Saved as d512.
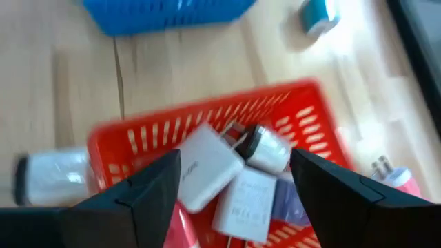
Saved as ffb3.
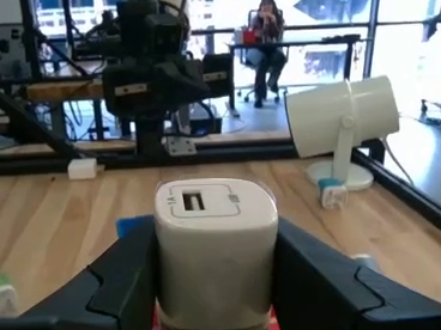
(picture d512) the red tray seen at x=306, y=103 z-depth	0.170 m
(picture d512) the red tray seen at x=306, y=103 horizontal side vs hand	right
